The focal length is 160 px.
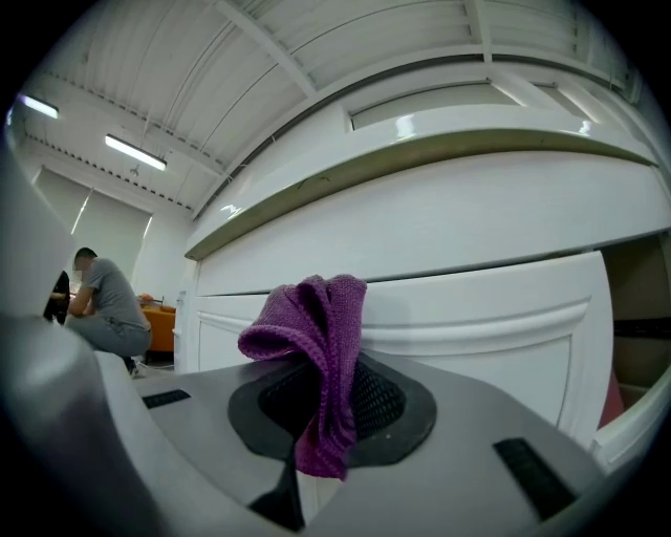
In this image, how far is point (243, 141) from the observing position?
1715 millimetres

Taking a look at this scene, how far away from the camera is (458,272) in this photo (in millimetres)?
85

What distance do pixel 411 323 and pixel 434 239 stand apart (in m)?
0.057

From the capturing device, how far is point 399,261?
104mm

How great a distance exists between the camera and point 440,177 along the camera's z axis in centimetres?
10.2

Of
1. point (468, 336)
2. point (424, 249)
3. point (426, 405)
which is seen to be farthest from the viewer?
point (424, 249)

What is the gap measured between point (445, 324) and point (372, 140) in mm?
151

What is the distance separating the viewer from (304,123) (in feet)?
4.695

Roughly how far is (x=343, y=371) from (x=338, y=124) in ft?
5.406

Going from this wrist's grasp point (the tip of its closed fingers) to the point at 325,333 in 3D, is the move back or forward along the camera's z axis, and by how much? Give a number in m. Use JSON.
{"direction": "back", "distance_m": 0.023}

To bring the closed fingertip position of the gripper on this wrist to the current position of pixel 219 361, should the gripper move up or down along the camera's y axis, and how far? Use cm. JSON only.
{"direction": "down", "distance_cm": 9.0}

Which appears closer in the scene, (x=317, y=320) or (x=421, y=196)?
(x=317, y=320)

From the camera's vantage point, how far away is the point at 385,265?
0.356 feet

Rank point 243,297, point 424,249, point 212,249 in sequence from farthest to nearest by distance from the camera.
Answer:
point 212,249 > point 243,297 > point 424,249

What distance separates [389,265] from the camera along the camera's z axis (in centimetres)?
10.7

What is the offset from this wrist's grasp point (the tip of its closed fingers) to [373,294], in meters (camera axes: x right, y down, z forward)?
(0.032, -0.036, 0.001)

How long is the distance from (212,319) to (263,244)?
0.554 feet

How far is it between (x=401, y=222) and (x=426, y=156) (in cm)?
6.4

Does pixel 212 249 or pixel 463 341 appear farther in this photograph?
pixel 212 249

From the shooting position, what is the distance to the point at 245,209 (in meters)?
0.176

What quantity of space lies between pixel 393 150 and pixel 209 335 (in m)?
0.366

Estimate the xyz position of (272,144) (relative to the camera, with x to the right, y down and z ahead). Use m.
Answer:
(-0.870, -1.668, 1.705)

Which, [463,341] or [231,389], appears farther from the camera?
[463,341]

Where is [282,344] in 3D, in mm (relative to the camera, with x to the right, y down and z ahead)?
(-32, 44, 84)

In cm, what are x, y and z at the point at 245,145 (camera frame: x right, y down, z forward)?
(-134.0, -181.9, 178.2)

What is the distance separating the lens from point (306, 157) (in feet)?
0.483

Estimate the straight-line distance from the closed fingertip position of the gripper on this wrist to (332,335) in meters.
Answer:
0.030
